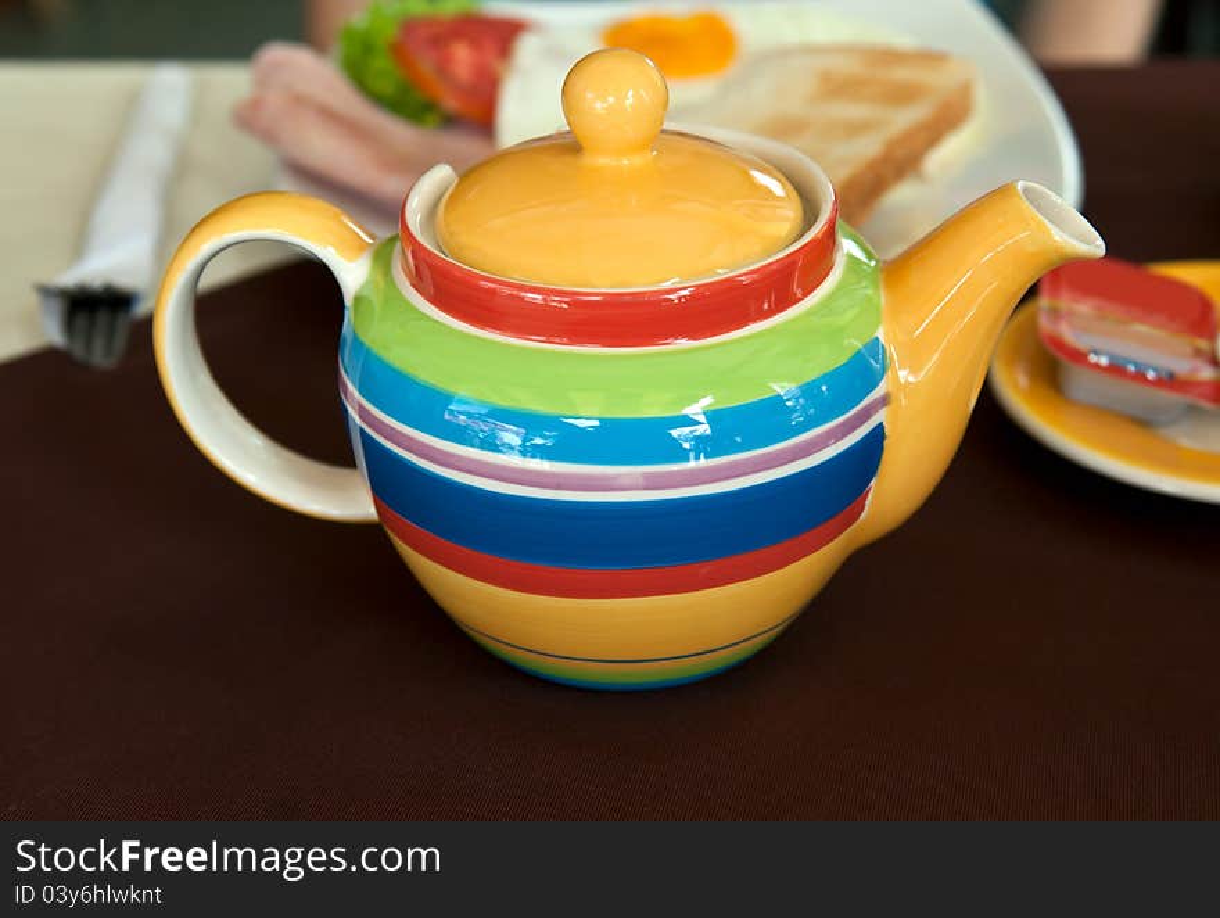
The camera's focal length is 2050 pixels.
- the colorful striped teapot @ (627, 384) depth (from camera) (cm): 42.8
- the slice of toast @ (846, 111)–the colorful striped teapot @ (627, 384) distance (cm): 27.3
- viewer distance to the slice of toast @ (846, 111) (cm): 67.2
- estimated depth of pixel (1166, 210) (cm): 65.8
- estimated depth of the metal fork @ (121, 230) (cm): 63.3
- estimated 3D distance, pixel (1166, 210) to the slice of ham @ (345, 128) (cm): 26.5
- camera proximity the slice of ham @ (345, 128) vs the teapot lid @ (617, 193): teapot lid
